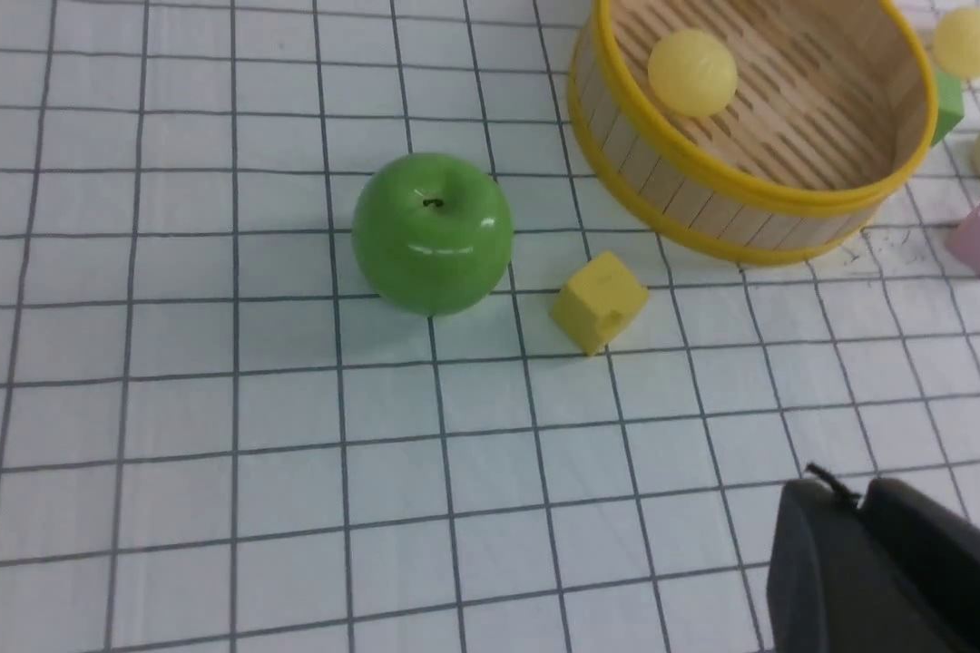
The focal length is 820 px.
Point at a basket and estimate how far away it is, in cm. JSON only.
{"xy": [733, 194], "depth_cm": 44.3}
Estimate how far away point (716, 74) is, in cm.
49.0
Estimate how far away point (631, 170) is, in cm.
47.4
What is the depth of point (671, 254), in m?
0.505
